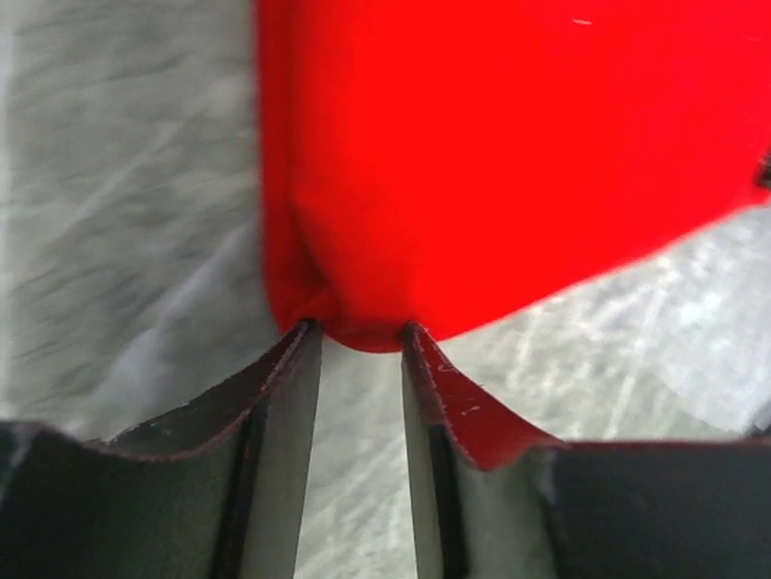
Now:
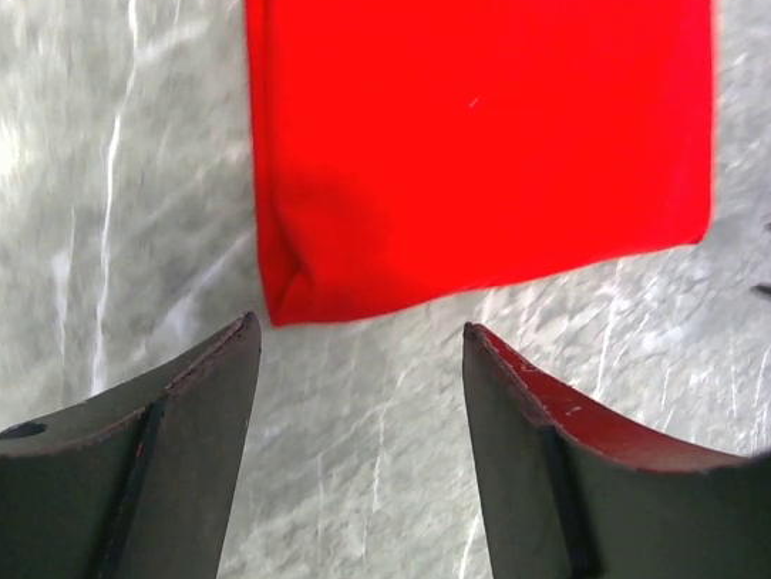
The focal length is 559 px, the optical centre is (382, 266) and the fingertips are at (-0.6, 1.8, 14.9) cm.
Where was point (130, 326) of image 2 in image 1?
[55, 388]
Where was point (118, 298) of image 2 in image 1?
[32, 348]
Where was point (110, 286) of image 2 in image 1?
[15, 332]
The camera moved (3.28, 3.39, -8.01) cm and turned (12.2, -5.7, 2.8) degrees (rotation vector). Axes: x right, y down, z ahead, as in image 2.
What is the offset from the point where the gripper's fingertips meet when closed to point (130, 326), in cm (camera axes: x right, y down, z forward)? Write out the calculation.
Same point in image 1: (55, 388)
Lens distortion: small
Corrected for the turn = (55, 388) rotated by (-12.2, 5.7, -2.8) degrees = (114, 526)
Disparity in y = 526 − 326 = 200 px
Pixels from centre = 526 − 266 = 260 px
Depth = (focal length × move down − pixels from centre × move ahead) / disparity = (559 × 3.39 − 260 × (-8.01)) / 200 = (1895.01 − (-2082.6)) / 200 = 3977.61 / 200 = 19.9 cm
Right of the camera = (x − centre x) × depth / focal length = (130 − 382) × 19.9 / 559 = -9.0 cm
Down from the camera = (y − centre y) × depth / focal length = (326 − 266) × 19.9 / 559 = 2.1 cm
Offset = (right, down, depth) − fingertips = (-9.0, 2.1, 19.9) − (-0.6, 1.8, 14.9) = (-8.4, 0.3, 5.0) cm
Between the fingers? no
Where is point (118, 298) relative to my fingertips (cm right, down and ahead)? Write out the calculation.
Same point in image 1: (32, 348)
Lens distortion: small
Corrected for the turn = (32, 348) rotated by (-12.2, 5.7, -2.8) degrees = (95, 483)
Disparity in y = 483 − 298 = 185 px
Pixels from centre = 483 − 266 = 217 px
Depth = (focal length × move down − pixels from centre × move ahead) / disparity = (559 × 3.39 − 217 × (-8.01)) / 185 = (1895.01 − (-1738.17)) / 185 = 3633.18 / 185 = 19.6 cm
Right of the camera = (x − centre x) × depth / focal length = (118 − 382) × 19.6 / 559 = -9.3 cm
Down from the camera = (y − centre y) × depth / focal length = (298 − 266) × 19.6 / 559 = 1.1 cm
Offset = (right, down, depth) − fingertips = (-9.3, 1.1, 19.6) − (-0.6, 1.8, 14.9) = (-8.7, -0.7, 4.7) cm
Between the fingers? no
